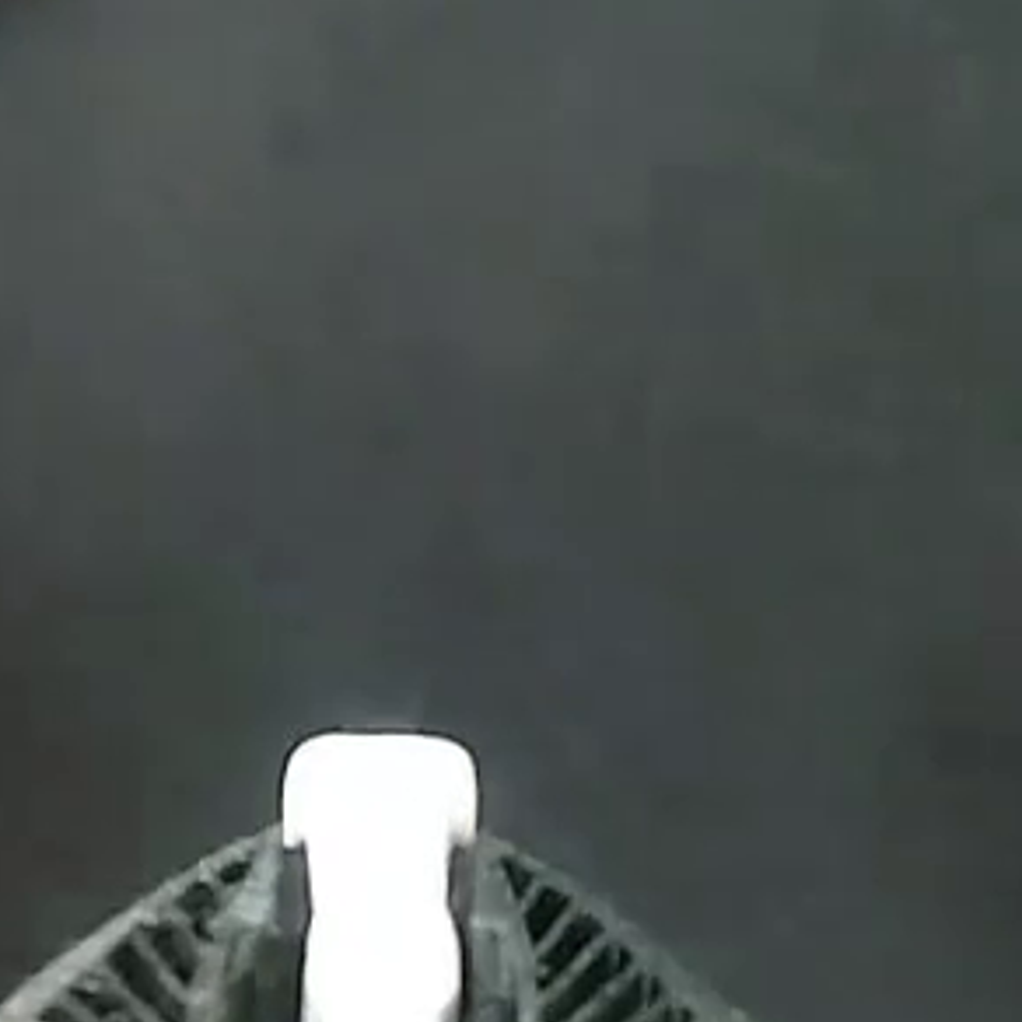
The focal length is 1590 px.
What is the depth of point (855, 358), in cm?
23.0
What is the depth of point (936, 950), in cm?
22.4
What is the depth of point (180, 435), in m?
0.24
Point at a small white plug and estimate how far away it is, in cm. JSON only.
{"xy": [379, 988], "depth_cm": 11.9}
